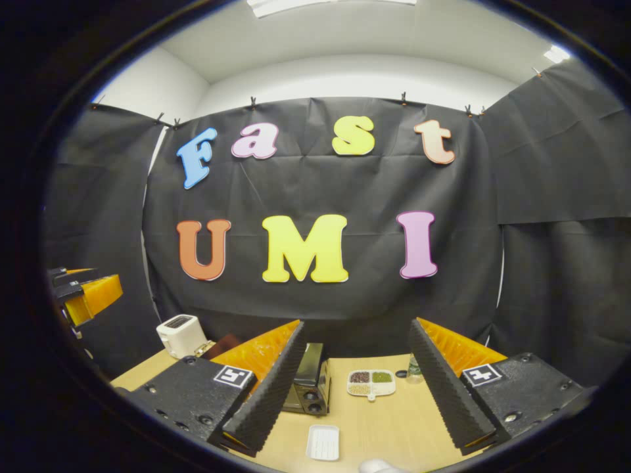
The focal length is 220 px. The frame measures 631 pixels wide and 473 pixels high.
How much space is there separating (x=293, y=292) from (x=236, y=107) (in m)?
1.158

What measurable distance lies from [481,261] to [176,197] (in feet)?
4.765

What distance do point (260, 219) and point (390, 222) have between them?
0.528m

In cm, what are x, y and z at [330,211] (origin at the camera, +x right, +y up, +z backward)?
(5.7, 11.0, -82.5)

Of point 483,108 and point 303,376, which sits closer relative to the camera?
point 303,376

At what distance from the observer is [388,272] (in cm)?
77.1

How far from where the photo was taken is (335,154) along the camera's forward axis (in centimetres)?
84.1

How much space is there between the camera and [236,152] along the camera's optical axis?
89.8 centimetres

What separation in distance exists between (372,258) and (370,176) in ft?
1.247

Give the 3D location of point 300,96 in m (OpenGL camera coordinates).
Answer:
(-0.125, 0.856, -0.901)

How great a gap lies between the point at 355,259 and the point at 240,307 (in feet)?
1.793

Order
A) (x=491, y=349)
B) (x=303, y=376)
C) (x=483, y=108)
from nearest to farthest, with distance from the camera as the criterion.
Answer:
(x=303, y=376)
(x=491, y=349)
(x=483, y=108)

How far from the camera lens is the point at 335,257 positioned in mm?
808

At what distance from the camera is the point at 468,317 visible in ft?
2.266

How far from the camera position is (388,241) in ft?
2.561

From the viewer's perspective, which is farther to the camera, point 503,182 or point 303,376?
point 503,182

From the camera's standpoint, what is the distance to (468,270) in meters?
0.712

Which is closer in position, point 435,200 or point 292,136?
point 435,200

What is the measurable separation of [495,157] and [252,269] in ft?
4.204

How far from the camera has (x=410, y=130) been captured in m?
0.800

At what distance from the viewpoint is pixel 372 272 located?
2.562ft

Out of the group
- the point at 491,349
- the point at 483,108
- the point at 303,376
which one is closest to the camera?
the point at 303,376

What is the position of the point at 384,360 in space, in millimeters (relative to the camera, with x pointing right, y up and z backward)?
(244, -550, -651)
